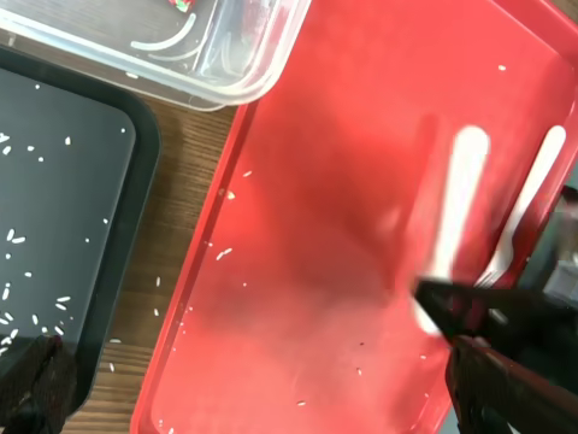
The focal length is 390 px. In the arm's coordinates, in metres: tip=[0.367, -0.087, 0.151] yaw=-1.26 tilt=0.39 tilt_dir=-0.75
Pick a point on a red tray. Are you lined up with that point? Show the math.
Red tray: at (332, 303)
Going straight down, the gripper lands at: (170, 205)
Offset right in the image ≈ 0.121 m
Offset up in the image ≈ -0.087 m
Image right, in the arm's axes = (cos(yaw), sin(yaw)) = (cos(-1.26), sin(-1.26)) = (0.306, -0.952)
Image up, in the arm's axes = (-sin(yaw), cos(yaw)) = (0.952, 0.306)
Move = offset right × image right + offset up × image up = 0.121 × (0.306, -0.952) + (-0.087) × (0.952, 0.306) = (-0.046, -0.142) m
Goal = tip + move = (0.367, -0.087) + (-0.046, -0.142) = (0.321, -0.229) m
Distance to move = √((-0.046)² + (-0.142)²) = 0.149 m
Lined up (within 0.02 m)? 0.149 ≥ 0.02, so no
